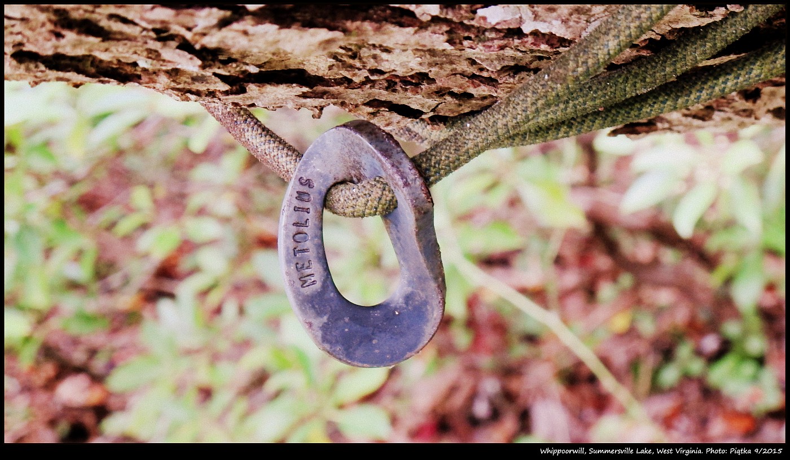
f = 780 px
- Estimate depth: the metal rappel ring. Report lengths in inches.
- 8.0 inches
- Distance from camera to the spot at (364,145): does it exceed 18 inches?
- no
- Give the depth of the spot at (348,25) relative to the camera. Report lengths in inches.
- 7.5 inches
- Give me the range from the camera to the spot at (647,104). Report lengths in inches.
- 8.2 inches
